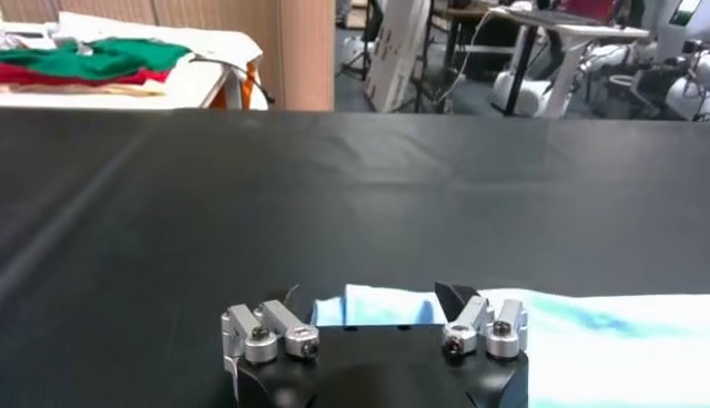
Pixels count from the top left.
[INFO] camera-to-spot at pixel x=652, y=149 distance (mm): 481
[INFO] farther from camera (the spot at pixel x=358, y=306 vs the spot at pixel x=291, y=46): spot at pixel x=291, y=46
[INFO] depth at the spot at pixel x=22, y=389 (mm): 191
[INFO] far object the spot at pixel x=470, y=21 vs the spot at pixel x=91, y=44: spot at pixel x=470, y=21
